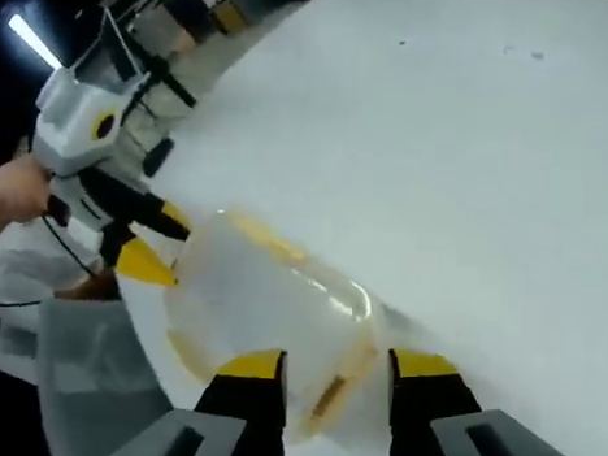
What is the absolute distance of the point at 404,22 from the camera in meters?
0.37

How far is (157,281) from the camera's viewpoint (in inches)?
7.28

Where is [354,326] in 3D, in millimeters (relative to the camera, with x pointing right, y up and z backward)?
(36, -75, -196)

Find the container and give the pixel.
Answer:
[260, 296]

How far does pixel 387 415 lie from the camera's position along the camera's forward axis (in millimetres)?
157

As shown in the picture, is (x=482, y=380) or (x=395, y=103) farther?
(x=395, y=103)

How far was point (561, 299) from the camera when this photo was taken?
0.410 feet

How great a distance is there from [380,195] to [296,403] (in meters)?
0.19

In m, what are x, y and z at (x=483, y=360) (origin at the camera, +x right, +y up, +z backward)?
(0.118, -0.092, -0.141)

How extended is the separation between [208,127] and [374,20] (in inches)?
15.69

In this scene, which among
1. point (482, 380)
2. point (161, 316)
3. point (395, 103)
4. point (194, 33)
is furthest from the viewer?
point (194, 33)

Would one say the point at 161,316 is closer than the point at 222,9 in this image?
Yes

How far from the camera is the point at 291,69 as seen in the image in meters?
0.45

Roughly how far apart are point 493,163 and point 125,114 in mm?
794

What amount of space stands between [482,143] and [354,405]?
0.25m

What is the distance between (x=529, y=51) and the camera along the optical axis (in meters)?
0.22

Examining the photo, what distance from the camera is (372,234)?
0.750ft

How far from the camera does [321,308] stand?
21.1cm
